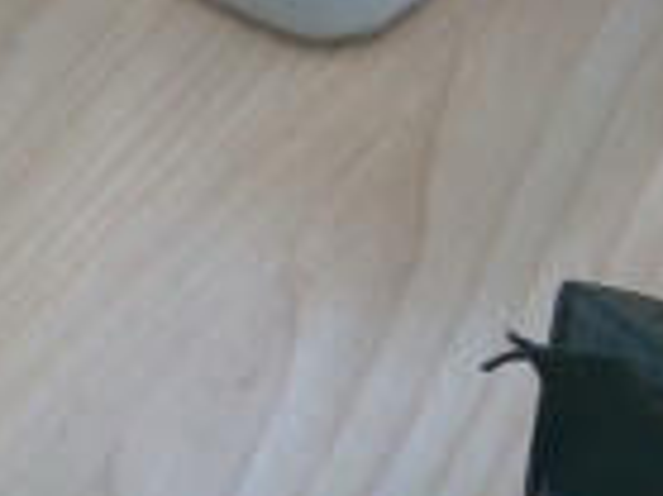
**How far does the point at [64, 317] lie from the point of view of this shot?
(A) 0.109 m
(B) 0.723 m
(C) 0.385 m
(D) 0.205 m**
D

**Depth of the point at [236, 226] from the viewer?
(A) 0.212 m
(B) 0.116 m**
A

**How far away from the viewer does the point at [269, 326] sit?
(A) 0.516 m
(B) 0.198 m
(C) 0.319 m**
B

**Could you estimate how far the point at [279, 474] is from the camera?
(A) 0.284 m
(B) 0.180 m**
B

